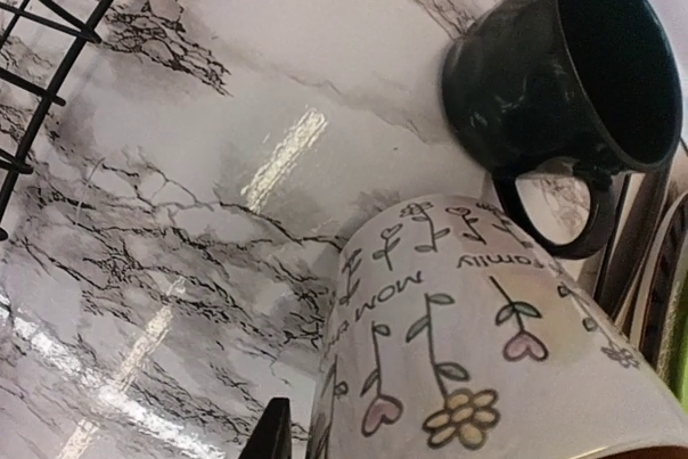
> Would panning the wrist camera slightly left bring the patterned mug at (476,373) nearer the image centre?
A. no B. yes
A
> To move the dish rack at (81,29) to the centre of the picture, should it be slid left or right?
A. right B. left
A
